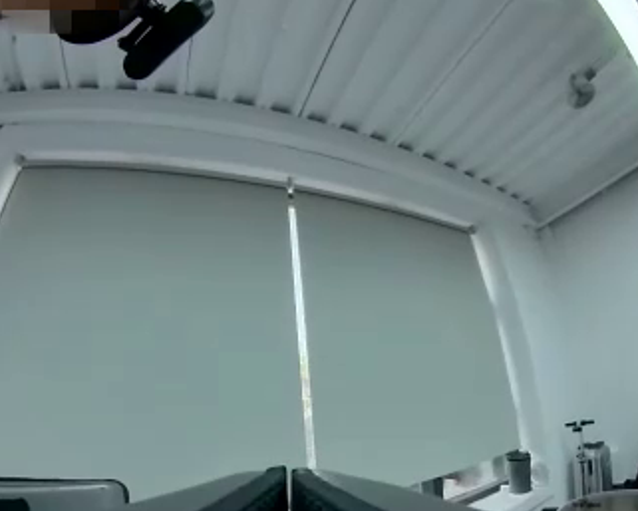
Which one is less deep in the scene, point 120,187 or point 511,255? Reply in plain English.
For point 120,187 versus point 511,255, closer to the camera is point 120,187.

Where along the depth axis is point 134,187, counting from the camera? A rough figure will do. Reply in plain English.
The photo places point 134,187 at a depth of 167 centimetres.

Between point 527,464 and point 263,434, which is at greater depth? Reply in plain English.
Comparing point 527,464 with point 263,434, the object at greater depth is point 527,464.

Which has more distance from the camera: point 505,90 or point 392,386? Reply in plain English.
Between point 505,90 and point 392,386, the one that lies farther from the camera is point 505,90.

